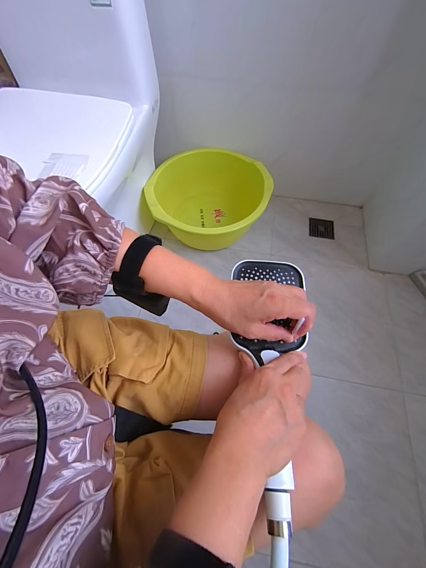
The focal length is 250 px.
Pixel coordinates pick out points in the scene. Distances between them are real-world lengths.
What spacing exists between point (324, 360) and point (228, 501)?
0.677 m

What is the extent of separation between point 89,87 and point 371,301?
1.071 meters

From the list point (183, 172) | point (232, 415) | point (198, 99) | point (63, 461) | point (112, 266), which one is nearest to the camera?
point (63, 461)

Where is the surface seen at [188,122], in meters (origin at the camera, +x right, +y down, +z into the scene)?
(-0.089, -0.592, 0.920)

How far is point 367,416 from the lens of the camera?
0.690 meters

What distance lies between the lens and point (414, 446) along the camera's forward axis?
2.149ft

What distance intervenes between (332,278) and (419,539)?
2.257 ft

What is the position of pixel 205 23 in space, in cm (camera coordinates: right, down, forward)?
(-2.1, -70.2, 67.5)

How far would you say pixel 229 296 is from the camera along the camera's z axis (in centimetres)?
26.3

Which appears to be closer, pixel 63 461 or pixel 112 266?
pixel 63 461

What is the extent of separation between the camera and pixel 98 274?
259 mm

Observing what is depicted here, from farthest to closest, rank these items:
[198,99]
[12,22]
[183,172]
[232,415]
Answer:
1. [183,172]
2. [198,99]
3. [12,22]
4. [232,415]

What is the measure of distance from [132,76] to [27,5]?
23.6cm

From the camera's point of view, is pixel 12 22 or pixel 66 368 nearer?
pixel 66 368

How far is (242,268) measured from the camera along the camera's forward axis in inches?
13.37

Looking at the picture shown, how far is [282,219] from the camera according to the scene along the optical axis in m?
1.034

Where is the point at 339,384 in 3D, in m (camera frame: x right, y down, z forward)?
(0.370, 0.294, 0.731)

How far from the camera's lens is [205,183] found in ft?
3.249

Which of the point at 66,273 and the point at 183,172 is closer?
the point at 66,273

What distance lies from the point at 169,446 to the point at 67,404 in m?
0.138

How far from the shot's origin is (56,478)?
179 mm

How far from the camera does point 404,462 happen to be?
642 mm

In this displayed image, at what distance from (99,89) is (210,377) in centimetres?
81.9
